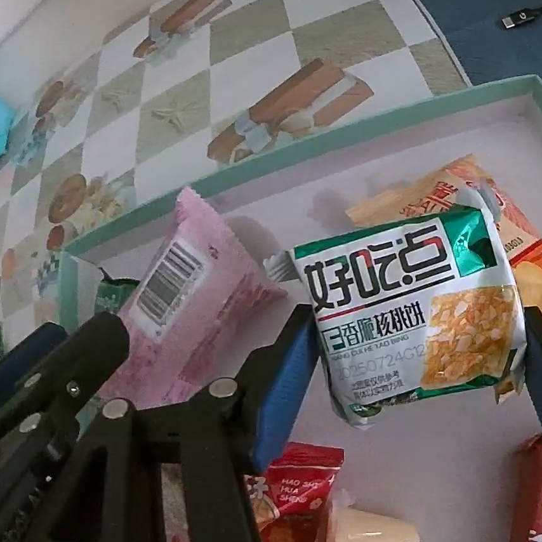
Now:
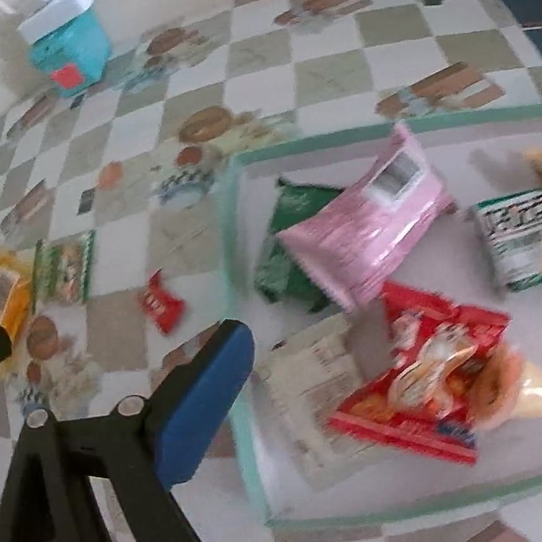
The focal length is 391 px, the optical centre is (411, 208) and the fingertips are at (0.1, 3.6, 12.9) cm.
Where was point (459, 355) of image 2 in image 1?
[261, 520]
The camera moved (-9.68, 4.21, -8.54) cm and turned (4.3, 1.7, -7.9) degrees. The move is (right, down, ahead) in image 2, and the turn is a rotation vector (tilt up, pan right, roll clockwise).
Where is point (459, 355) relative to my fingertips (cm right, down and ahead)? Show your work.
In image 1: (261, 520)
Lens distortion: too large to triangulate
Depth ≈ 17.3 cm
Right of the camera ≈ 2.2 cm
Down from the camera ≈ 6.8 cm
From the fingertips = (right, down, depth) − fingertips = (2.2, 6.8, 17.3) − (0.1, 3.6, 12.9) = (2.1, 3.2, 4.4) cm
Would the fingertips close on that exact spot? no
